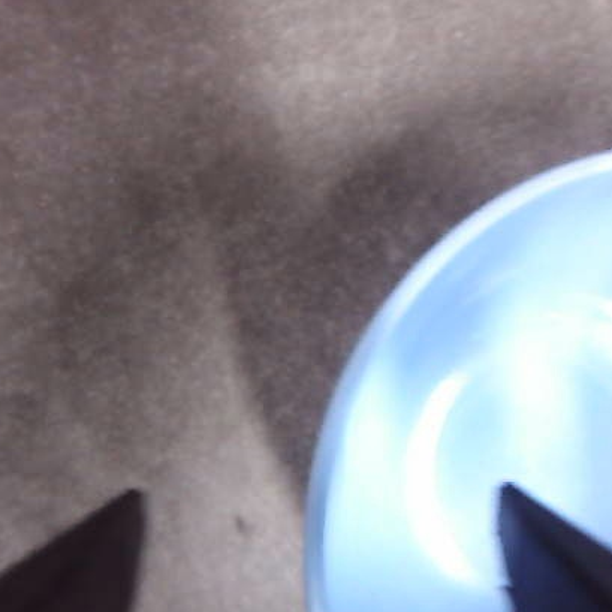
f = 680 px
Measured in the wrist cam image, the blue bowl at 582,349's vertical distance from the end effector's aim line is 11 mm up.
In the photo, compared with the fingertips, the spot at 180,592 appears lower.
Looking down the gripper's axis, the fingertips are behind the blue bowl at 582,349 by 49 mm.
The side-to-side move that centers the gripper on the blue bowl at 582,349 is 62 mm to the right.
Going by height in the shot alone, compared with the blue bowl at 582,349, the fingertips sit lower.
